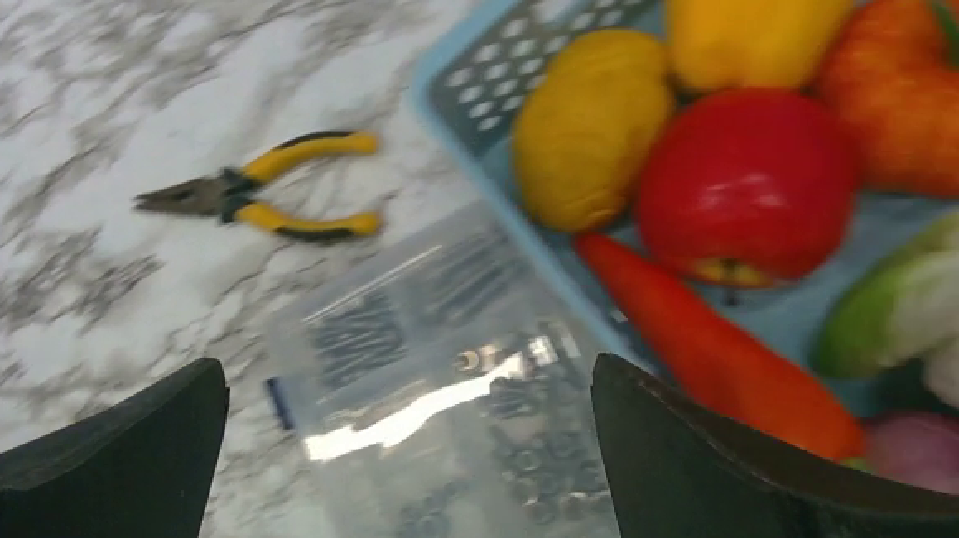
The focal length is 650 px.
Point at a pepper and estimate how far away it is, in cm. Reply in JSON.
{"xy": [724, 368], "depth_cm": 23.3}
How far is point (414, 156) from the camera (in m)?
0.35
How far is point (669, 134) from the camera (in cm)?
25.4
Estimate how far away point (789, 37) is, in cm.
24.0
